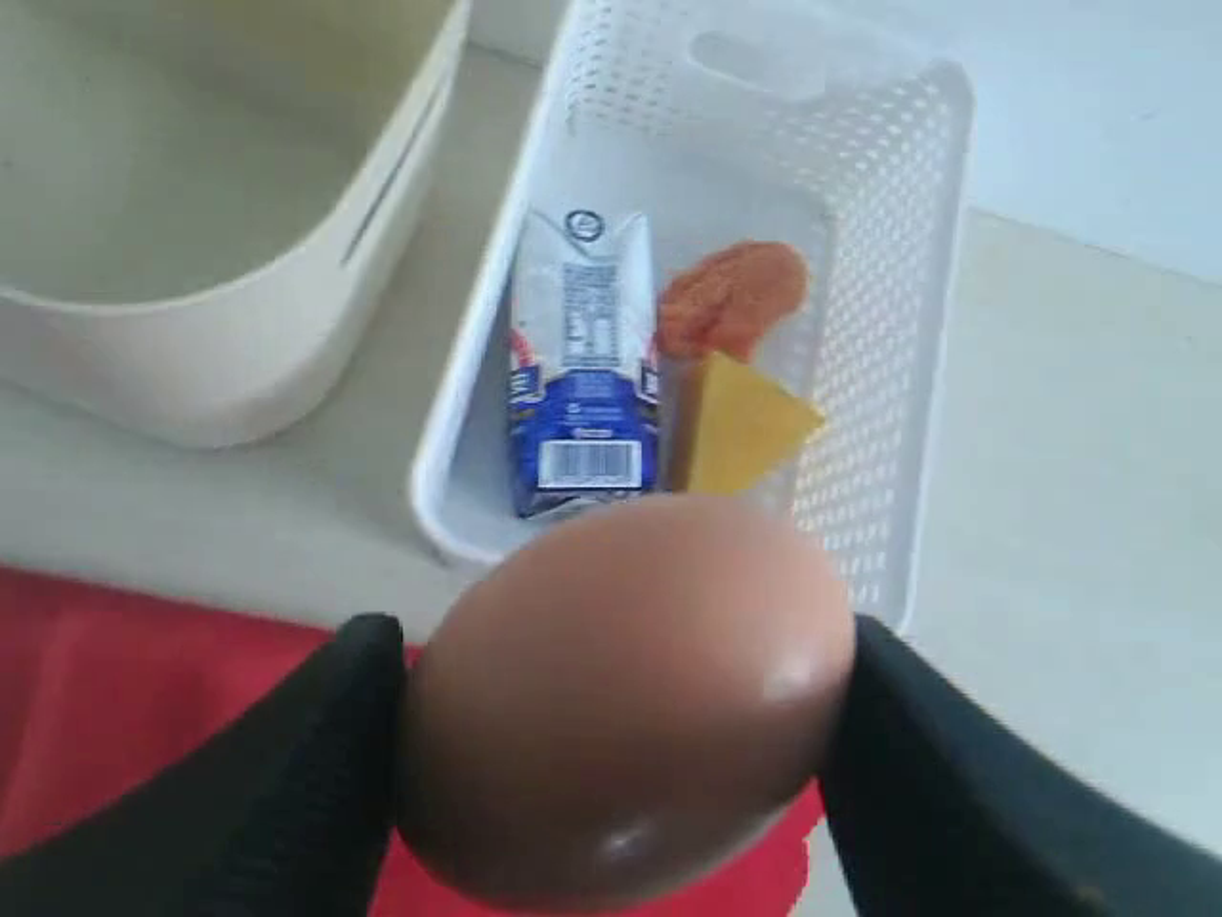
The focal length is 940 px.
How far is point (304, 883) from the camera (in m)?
0.085
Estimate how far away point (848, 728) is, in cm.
10.6
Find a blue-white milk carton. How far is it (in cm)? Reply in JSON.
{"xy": [583, 365], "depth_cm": 30.9}
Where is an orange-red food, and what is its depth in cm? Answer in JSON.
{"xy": [730, 295], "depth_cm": 35.6}
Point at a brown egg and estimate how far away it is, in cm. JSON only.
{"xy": [629, 698], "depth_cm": 9.1}
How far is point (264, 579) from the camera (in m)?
0.318
